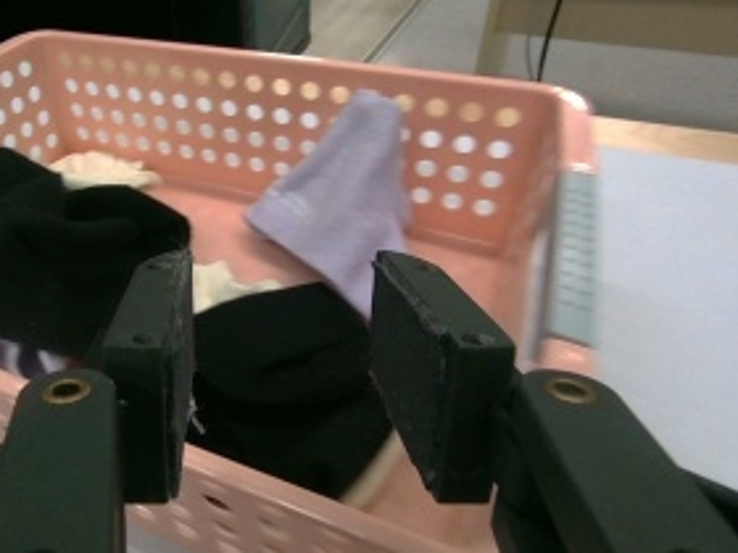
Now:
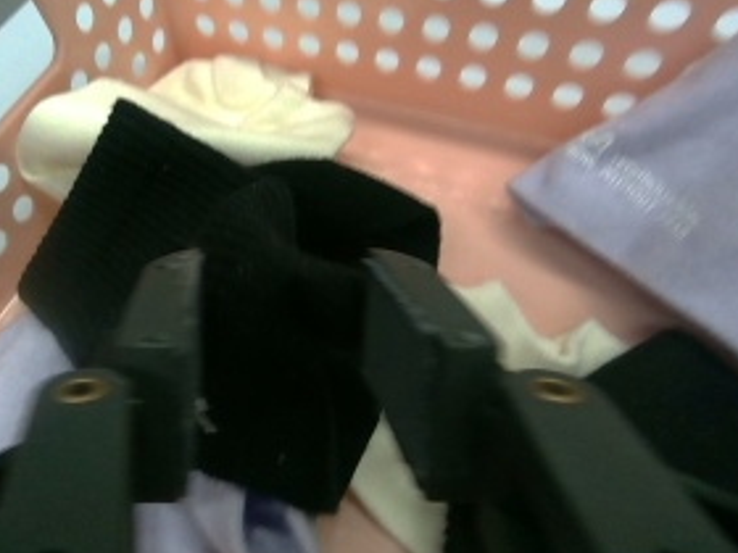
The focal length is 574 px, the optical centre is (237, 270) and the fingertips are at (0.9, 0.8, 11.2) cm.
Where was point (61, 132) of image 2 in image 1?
out of view
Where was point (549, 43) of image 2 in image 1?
[263, 138]
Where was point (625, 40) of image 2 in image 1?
[296, 135]
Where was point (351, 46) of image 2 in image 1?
[166, 144]
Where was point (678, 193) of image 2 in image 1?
[310, 205]
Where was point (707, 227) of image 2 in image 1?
[319, 219]
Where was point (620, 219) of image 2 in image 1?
[289, 223]
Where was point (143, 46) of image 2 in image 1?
[40, 141]
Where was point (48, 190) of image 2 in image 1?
out of view
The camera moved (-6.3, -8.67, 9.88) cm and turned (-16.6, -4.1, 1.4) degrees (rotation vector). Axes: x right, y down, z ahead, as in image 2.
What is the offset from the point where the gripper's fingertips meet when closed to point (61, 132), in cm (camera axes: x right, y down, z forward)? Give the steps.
In image 1: out of view, so can't triangulate
Depth ≈ 17.4 cm
Right of the camera = (x − centre x) × depth ÷ focal length = (61 − 237) × 17.4 ÷ 574 = -5.3 cm
Down from the camera = (y − centre y) × depth ÷ focal length = (132 − 270) × 17.4 ÷ 574 = -4.2 cm
From the fingertips = (right, down, depth) − fingertips = (-5.3, -4.2, 17.4) − (0.9, 0.8, 11.2) = (-6.2, -5.0, 6.2) cm
Between the fingers? no
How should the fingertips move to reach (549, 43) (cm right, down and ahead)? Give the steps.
In image 1: (263, 138)
Lens distortion: small
Without the rotation = (263, 138) rotated by (16.6, 4.1, -1.4) degrees = (304, -58)
Disparity in x = 304 − 549 = -245 px
Pixels from centre = 304 − 237 = 67 px
Depth = (focal length × move right − pixels from centre × move ahead) ÷ disparity = (574 × (-6.3) − 67 × 9.88) ÷ (-245) = (-3616.2 − 661.96) ÷ (-245) = -4278.16 ÷ (-245) = 17.5 cm
Right of the camera = (x − centre x) × depth ÷ focal length = (549 − 237) × 17.5 ÷ 574 = 9.5 cm
Down from the camera = (y − centre y) × depth ÷ focal length = (43 − 270) × 17.5 ÷ 574 = -6.9 cm
From the fingertips = (right, down, depth) − fingertips = (9.5, -6.9, 17.5) − (0.9, 0.8, 11.2) = (8.6, -7.7, 6.3) cm
Between the fingers? no
